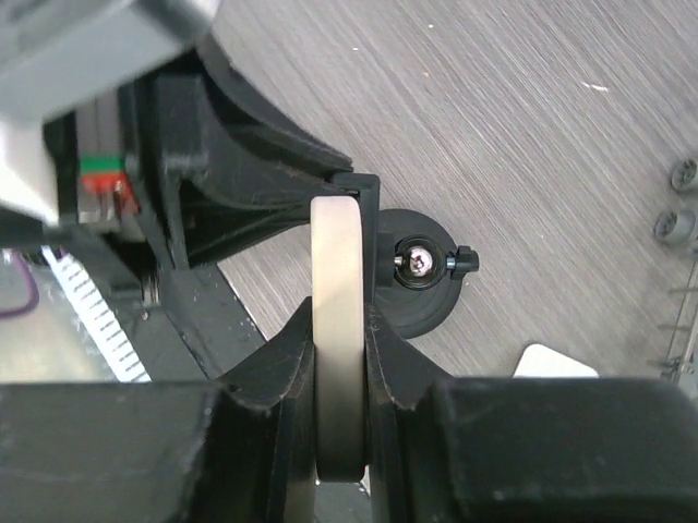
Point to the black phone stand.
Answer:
[420,286]

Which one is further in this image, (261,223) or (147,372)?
(147,372)

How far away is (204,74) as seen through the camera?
0.115 m

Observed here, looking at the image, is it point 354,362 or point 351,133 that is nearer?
point 354,362

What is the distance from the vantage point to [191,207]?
131 mm

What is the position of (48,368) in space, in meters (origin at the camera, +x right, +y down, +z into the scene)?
(-0.271, 0.097, 0.378)

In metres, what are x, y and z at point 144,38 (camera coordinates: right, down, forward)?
(-0.023, -0.025, 0.048)

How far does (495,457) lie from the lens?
1.19 inches

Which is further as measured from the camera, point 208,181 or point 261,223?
point 261,223

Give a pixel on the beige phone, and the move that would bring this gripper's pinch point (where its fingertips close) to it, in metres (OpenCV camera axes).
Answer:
(336, 327), offset (0.000, -0.003, -0.051)

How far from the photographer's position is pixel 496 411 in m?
0.032

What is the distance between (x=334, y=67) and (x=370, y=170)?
10.4cm

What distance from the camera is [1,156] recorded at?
0.062 m

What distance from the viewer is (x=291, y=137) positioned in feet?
0.523

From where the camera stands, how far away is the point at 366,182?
18.6 cm

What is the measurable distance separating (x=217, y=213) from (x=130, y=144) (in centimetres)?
7.1

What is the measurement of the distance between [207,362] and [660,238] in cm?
40.4

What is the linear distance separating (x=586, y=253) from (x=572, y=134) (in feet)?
0.352

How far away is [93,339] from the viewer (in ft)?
1.243
